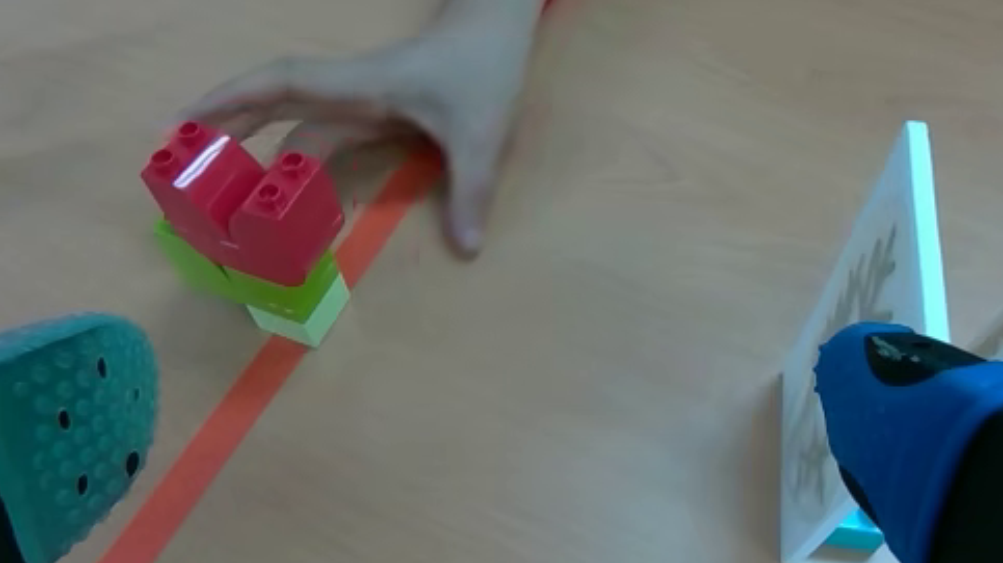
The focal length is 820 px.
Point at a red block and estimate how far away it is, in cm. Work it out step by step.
Pixel: (258, 221)
Edges: (143, 170), (336, 234)
Apparent size = sqrt((336 - 143)**2 + (234 - 170)**2) = 203 px
Actual size ~ 7.6 cm
Depth = focal length * actual size / apparent size = 820 * 7.6 / 203 = 30.7 cm
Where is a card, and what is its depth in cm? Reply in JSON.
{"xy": [887, 279], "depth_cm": 23.0}
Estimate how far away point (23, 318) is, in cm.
39.0
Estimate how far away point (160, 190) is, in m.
0.315
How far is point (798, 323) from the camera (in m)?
0.382
